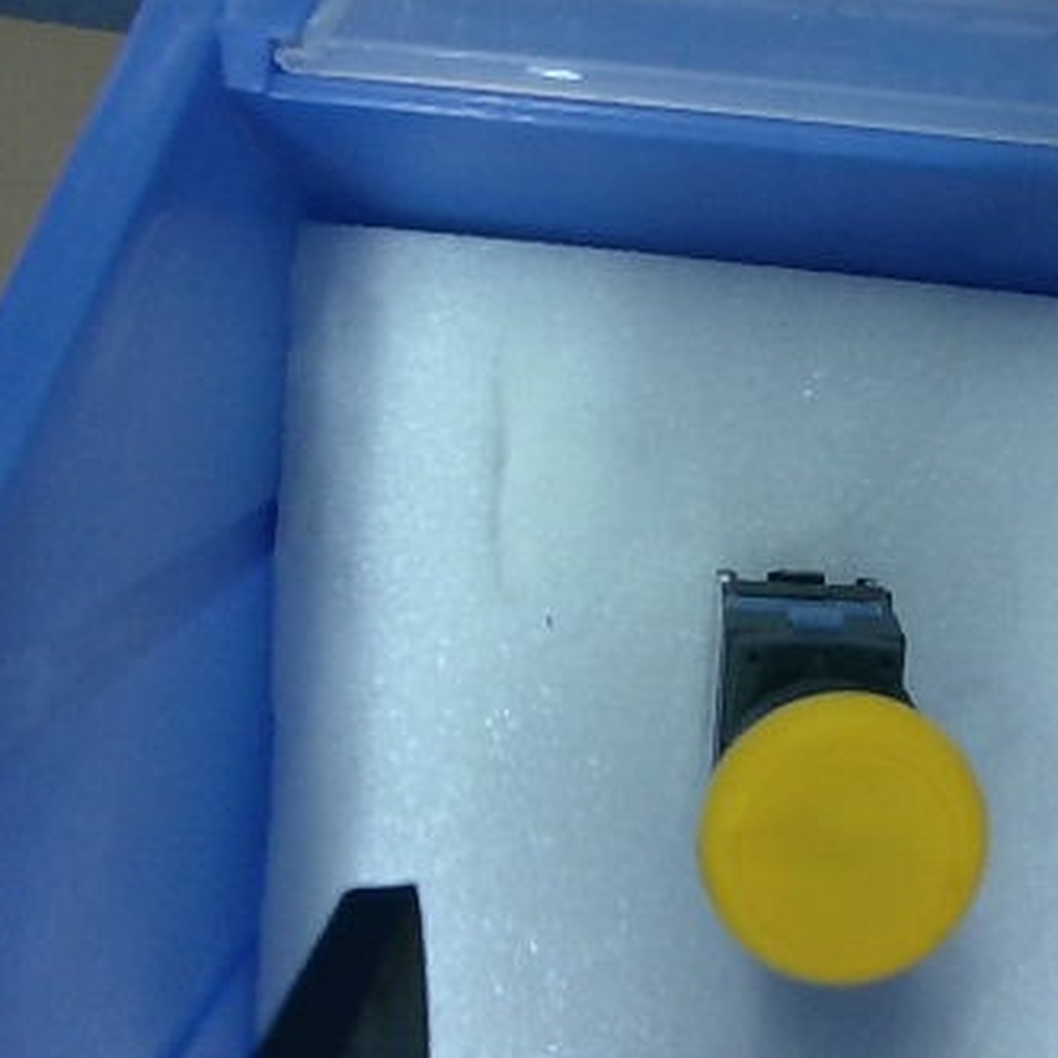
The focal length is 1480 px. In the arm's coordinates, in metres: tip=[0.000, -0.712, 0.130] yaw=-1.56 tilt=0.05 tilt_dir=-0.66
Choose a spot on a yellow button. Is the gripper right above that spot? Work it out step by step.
Yellow button: at (845, 832)
Spot straight below the gripper: (840, 810)
Gap right in the picture ≈ 0.001 m
Gap up in the picture ≈ -0.003 m
Picture right, in the arm's axes = (cos(yaw), sin(yaw)) = (cos(-1.56), sin(-1.56)) = (0.011, -1.000)
Picture up, in the arm's axes = (-sin(yaw), cos(yaw)) = (1.000, 0.011)
Move = gap right × picture right + gap up × picture up = 0.001 × (0.011, -1.000) + (-0.003) × (1.000, 0.011) = (-0.003, -0.001) m
Target = tip + move = (0.000, -0.712) + (-0.003, -0.001) = (-0.003, -0.713) m
Length of the move = √((-0.003)² + (-0.001)²) = 0.003 m
Lined up (within 0.02 m)? 0.003 < 0.02, so yes
